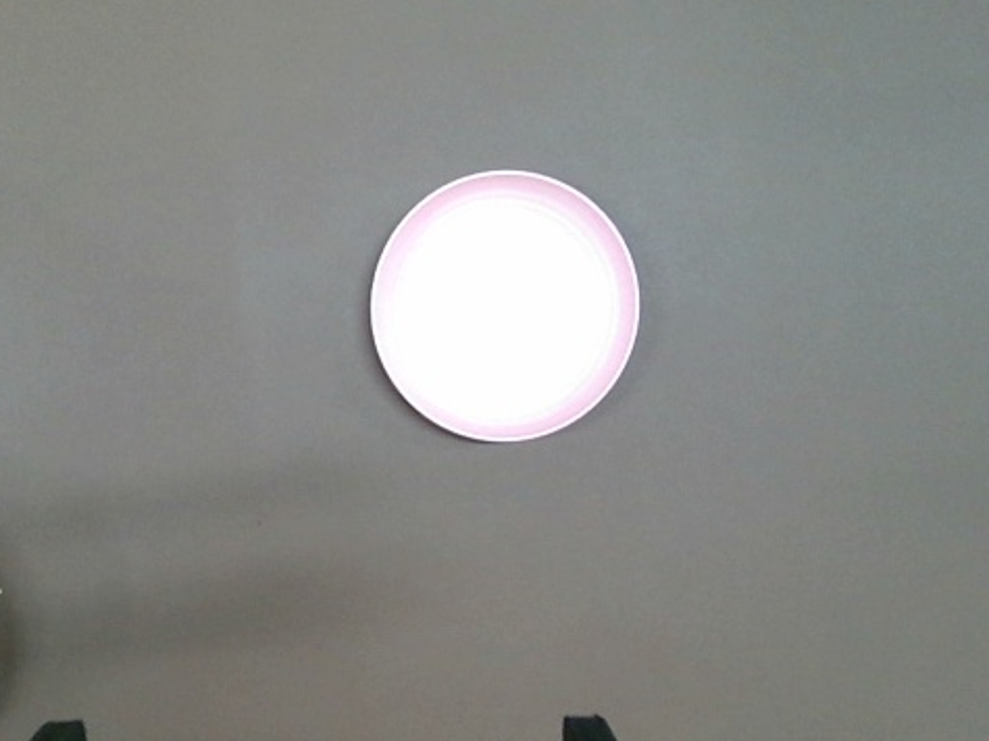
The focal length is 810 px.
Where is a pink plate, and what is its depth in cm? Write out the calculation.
Pixel: (506, 284)
Edges: (504, 171), (504, 440)
Apparent size = 440 - 171 = 269 px
Real size: about 19.6 cm
Depth = focal length * real size / apparent size = 810 * 19.6 / 269 = 59.0 cm
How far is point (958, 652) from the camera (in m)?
0.64
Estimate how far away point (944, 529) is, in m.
0.63
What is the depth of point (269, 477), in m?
0.63
